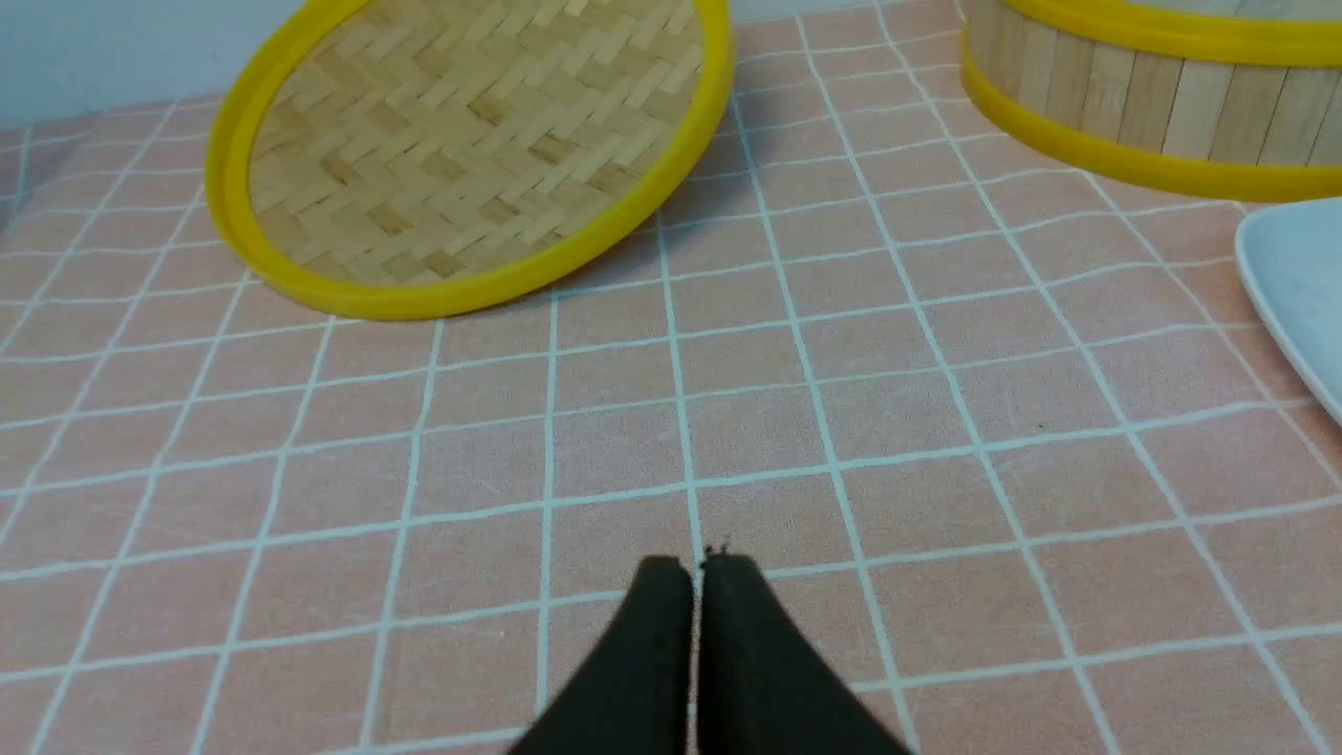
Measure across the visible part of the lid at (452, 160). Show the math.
Physical size ≈ 22.6 cm
Endpoints: (207, 160), (698, 160)
Size in the image = 698 − 207 = 491 px
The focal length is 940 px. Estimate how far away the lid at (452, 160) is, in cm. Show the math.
Distance from the camera = focal length × physical size ÷ size in the image = 940 × 22.6 ÷ 491 = 43.3 cm
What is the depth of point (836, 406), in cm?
31.7
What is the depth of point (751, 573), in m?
0.106
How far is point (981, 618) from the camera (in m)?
0.254
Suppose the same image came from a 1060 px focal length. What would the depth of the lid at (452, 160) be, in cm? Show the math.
Distance from the camera = focal length × physical size ÷ size in the image = 1060 × 22.6 ÷ 491 = 48.8 cm
